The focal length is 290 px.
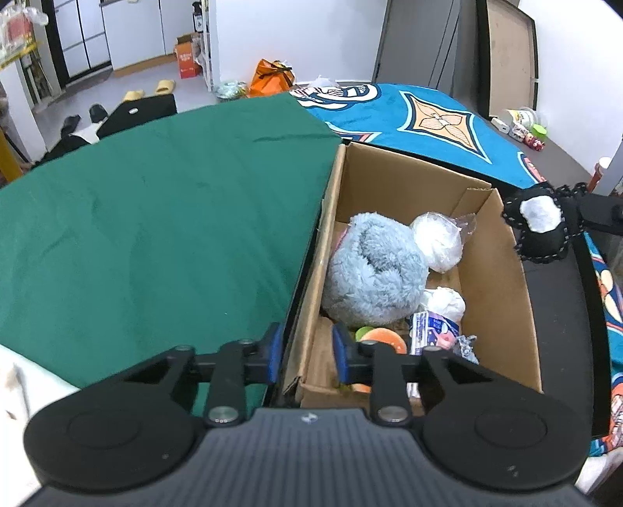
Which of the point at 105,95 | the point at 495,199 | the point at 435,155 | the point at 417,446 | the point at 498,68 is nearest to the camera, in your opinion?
the point at 417,446

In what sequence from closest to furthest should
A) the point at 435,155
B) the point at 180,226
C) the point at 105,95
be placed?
the point at 180,226 < the point at 435,155 < the point at 105,95

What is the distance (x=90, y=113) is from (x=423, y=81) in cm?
188.7

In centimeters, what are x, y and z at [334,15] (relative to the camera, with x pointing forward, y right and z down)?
(107.4, 13.4, -123.4)

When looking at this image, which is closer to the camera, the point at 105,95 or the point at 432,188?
the point at 432,188

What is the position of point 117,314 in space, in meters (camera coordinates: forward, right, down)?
(0.241, -0.190, 0.054)

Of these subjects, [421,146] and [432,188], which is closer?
[432,188]

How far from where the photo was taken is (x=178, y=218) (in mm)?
313

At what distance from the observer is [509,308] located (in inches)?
6.93

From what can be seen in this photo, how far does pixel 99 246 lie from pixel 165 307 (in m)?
0.135

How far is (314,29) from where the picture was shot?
43.84 inches

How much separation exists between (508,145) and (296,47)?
3.870 ft

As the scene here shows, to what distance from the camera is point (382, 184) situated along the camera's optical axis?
253 millimetres

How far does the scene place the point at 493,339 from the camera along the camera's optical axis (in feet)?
0.612

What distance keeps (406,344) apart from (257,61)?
4.716 feet

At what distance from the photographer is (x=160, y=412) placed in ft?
0.179

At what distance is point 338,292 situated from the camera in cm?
20.2

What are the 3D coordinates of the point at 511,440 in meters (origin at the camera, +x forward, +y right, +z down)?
(0.041, 0.044, 0.039)

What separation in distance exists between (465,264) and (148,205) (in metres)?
0.371

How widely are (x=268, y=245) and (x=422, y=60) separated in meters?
1.368

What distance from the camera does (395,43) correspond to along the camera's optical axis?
1.192 m

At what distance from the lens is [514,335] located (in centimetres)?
16.3

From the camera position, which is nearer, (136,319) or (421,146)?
(136,319)
